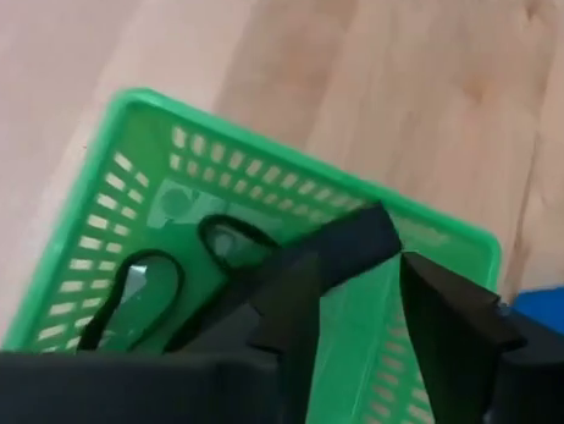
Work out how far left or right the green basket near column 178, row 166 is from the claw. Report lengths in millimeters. 69 mm to the left
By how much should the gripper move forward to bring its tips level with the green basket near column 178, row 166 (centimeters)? around 5.9 cm
